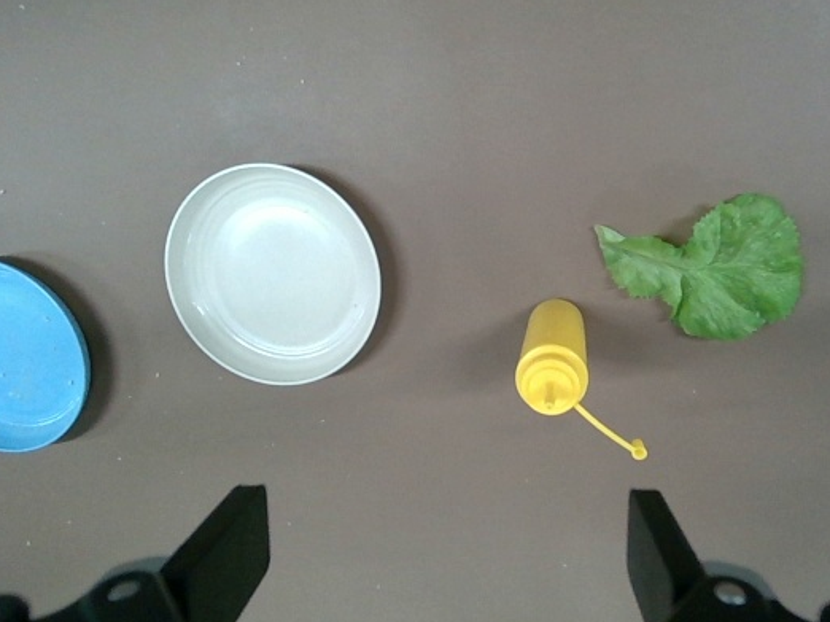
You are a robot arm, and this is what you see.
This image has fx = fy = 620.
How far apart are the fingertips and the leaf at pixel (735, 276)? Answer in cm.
That's about 39.8 cm.
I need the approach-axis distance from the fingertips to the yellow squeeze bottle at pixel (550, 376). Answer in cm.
22.4 cm.
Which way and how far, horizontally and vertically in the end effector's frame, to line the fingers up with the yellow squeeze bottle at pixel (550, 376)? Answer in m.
Move 0.049 m to the right and 0.027 m down.
